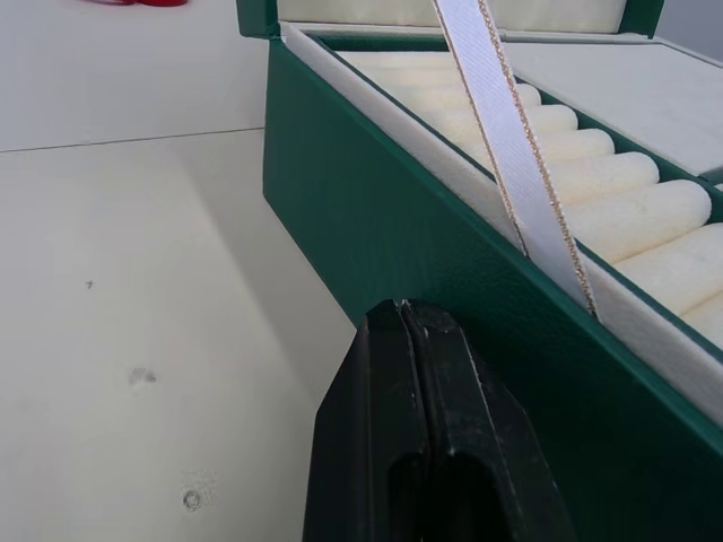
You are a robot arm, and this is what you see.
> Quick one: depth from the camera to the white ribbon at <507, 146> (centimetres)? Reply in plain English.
In this image, the depth of the white ribbon at <507, 146> is roughly 7.1 centimetres.
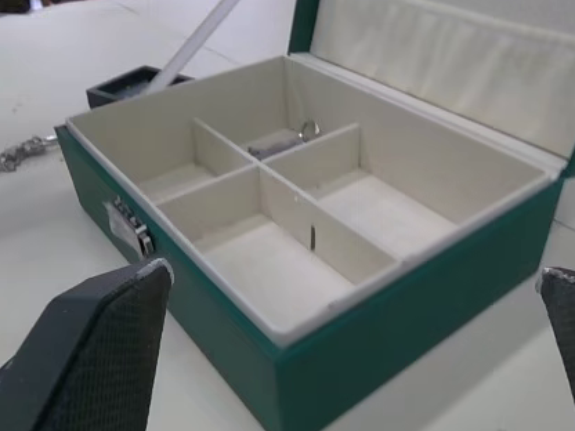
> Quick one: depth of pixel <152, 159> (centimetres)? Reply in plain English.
In this image, the depth of pixel <152, 159> is roughly 35.9 centimetres.
